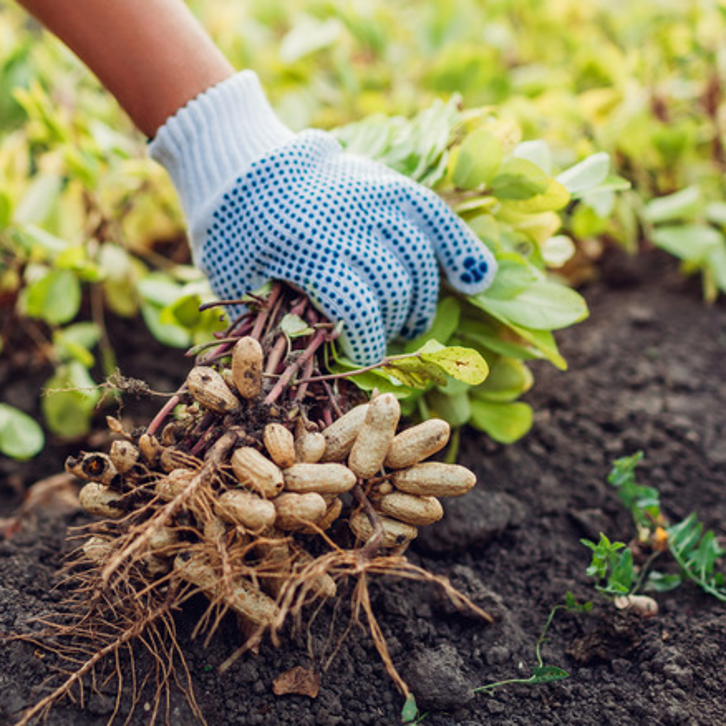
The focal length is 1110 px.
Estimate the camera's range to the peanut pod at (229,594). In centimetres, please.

50

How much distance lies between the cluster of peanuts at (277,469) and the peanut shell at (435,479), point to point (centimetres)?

8

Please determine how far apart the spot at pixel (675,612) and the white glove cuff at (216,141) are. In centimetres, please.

36

